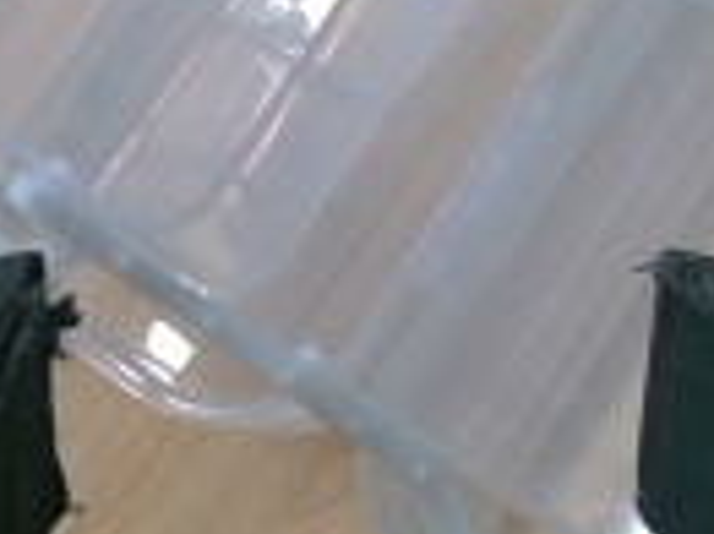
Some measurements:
Quick check: how far is the spot at (237, 449) from the spot at (84, 493), in cm? Reply in plain English. About 5.1 cm, straight-line.
How far does the spot at (237, 449) lie from the point of view of this shot, in cm? Reply in plain English. 35.0 cm.
Find the distance between the spot at (79, 465) and the camera. Answer in cm. Reply in plain English. Depth: 36.3 cm.
Give the depth of the spot at (84, 493) relative to the camera. Answer in cm. Reply in plain English. Depth: 35.8 cm.
What is the true 3D distance from the spot at (193, 471) to the spot at (79, 465), in cm? Reply in plain English. They're about 4.0 cm apart.
How far from the camera would you say the spot at (193, 471) is, in cm? Reply in plain English. Roughly 35.1 cm from the viewpoint.
